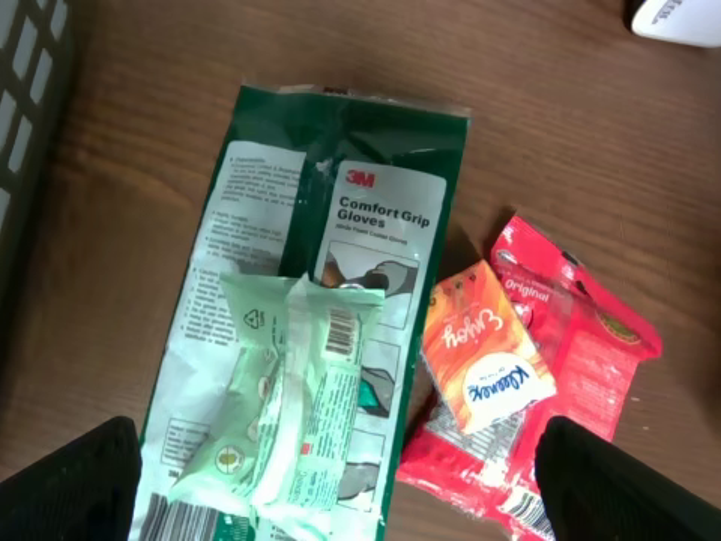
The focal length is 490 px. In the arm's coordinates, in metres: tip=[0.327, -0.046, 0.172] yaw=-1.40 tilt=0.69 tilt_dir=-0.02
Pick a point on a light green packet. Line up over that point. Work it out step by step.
Light green packet: pixel (265, 468)
Spot straight below the gripper: (286, 407)
Offset right in the picture ≈ -0.009 m
Offset up in the picture ≈ -0.027 m
Picture right, in the arm's axes = (cos(yaw), sin(yaw)) = (cos(-1.40), sin(-1.40)) = (0.170, -0.985)
Picture up, in the arm's axes = (-sin(yaw), cos(yaw)) = (0.985, 0.170)
Move = offset right × picture right + offset up × picture up = -0.009 × (0.170, -0.985) + (-0.027) × (0.985, 0.170) = (-0.028, 0.004) m
New position = tip + move = (0.327, -0.046) + (-0.028, 0.004) = (0.299, -0.042) m
Length of the move = √((-0.028)² + 0.004²) = 0.028 m
Lined up to begin with (within 0.02 m)? 0.028 ≥ 0.02, so no
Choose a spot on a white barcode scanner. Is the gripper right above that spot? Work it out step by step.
White barcode scanner: pixel (706, 23)
Spot straight below the gripper: (286, 407)
Offset right in the picture ≈ 0.280 m
Offset up in the picture ≈ 0.255 m
Picture right, in the arm's axes = (cos(yaw), sin(yaw)) = (cos(-1.40), sin(-1.40)) = (0.170, -0.985)
Picture up, in the arm's axes = (-sin(yaw), cos(yaw)) = (0.985, 0.170)
Move = offset right × picture right + offset up × picture up = 0.280 × (0.170, -0.985) + 0.255 × (0.985, 0.170) = (0.299, -0.232) m
New position = tip + move = (0.327, -0.046) + (0.299, -0.232) = (0.626, -0.278) m
Length of the move = √(0.299² + (-0.232)²) = 0.378 m
Lined up (within 0.02 m)? 0.378 ≥ 0.02, so no
